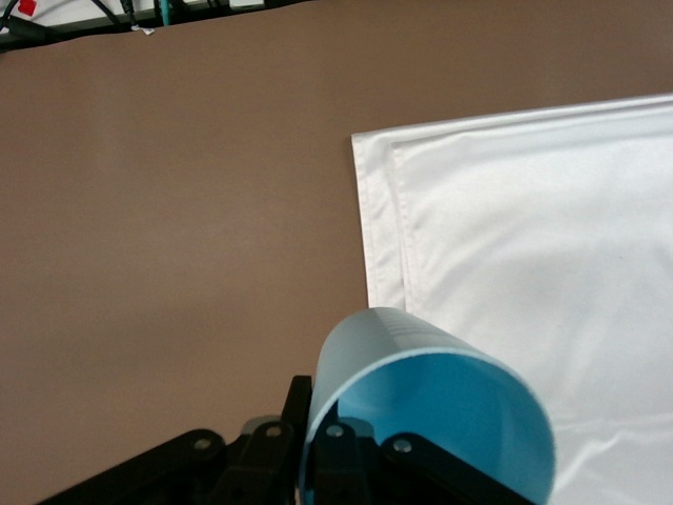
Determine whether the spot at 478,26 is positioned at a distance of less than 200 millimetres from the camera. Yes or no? no
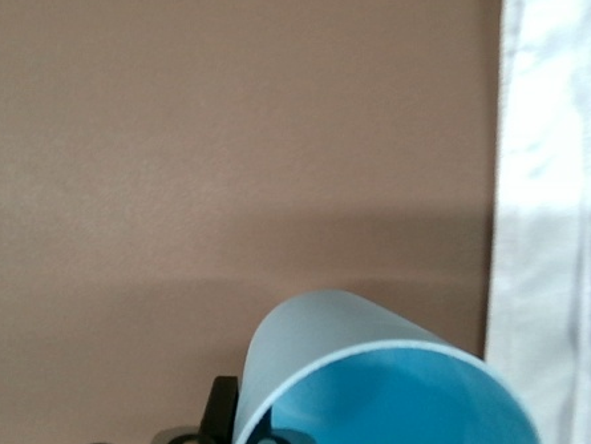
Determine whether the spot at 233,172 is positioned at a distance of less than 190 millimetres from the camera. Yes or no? no
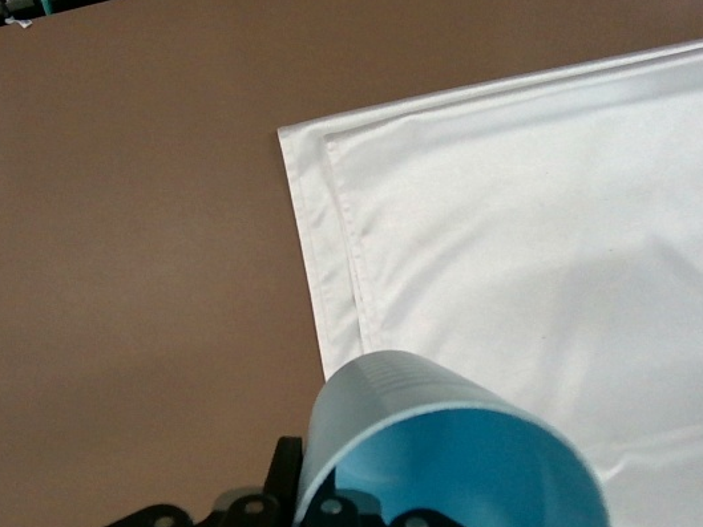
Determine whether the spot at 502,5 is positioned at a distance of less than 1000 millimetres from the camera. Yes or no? yes
